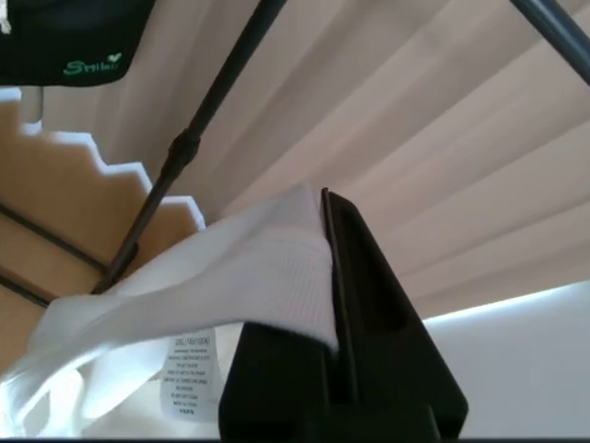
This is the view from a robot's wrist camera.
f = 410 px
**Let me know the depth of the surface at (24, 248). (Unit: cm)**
The surface at (24, 248) sits about 106.7 cm away.

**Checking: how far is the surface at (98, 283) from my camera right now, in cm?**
It's 109.6 cm away.

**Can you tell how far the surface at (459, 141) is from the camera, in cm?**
It's roughly 85.6 cm from the lens.

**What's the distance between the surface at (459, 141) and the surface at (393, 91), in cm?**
approx 17.6 cm

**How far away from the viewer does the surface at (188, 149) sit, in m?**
Looks like 0.518 m.

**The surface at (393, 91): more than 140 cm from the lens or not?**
nope

